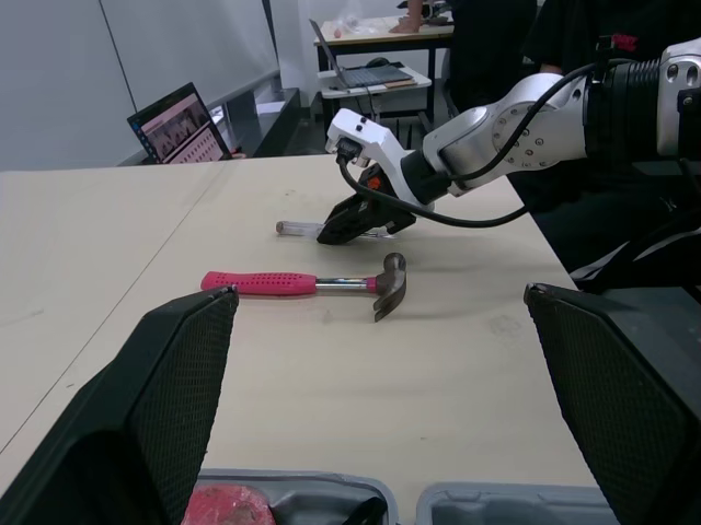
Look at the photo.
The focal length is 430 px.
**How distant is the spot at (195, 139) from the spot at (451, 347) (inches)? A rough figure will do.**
37in

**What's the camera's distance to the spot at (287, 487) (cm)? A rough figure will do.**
22cm

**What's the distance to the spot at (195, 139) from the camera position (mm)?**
1042mm

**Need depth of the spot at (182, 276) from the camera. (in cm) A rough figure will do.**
42cm

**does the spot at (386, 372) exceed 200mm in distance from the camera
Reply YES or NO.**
YES

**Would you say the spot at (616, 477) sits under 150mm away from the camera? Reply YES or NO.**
YES

